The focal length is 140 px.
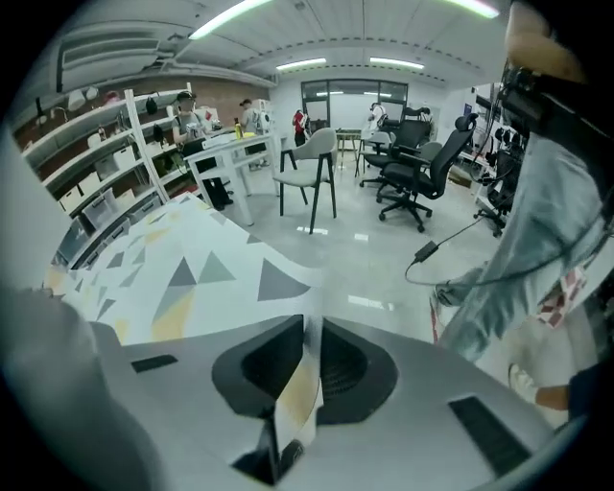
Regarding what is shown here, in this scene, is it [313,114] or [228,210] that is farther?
[313,114]

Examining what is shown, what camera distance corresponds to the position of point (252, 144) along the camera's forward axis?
1158 millimetres

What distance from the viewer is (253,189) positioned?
215.6 centimetres

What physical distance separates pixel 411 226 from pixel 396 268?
1.893 ft

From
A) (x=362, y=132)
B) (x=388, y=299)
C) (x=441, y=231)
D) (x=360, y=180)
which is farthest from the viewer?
(x=362, y=132)

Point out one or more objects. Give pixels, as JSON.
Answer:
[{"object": "chair", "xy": [312, 164]}, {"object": "tablecloth", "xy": [183, 279]}]

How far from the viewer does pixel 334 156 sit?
1.00 meters

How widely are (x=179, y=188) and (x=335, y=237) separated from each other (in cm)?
281.6

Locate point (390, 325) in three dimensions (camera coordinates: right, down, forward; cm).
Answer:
(43.6, 42.2, 64.2)

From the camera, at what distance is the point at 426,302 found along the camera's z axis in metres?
0.69

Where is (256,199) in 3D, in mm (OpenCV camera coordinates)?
(-685, -608, 1849)

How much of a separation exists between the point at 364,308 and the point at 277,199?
154.5 cm

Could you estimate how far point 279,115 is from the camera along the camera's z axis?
3.90 metres

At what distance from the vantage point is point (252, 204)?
1756 millimetres

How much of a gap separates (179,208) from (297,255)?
79.5cm

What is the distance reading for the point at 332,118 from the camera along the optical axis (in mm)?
3903

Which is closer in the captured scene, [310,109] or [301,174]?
[301,174]

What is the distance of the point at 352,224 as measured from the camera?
1.27 meters
